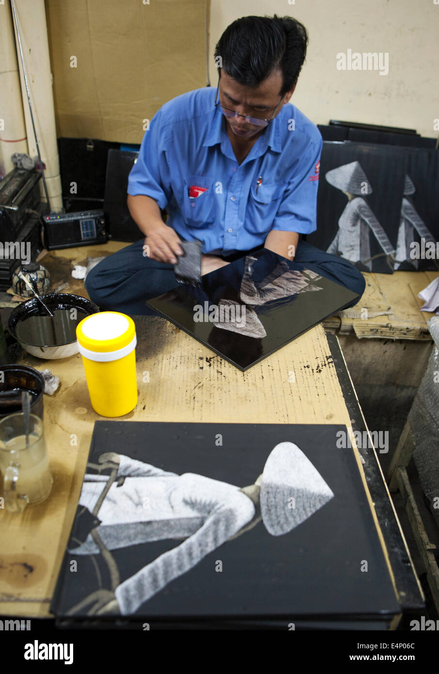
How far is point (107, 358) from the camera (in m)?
0.97
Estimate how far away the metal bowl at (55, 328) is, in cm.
129.0
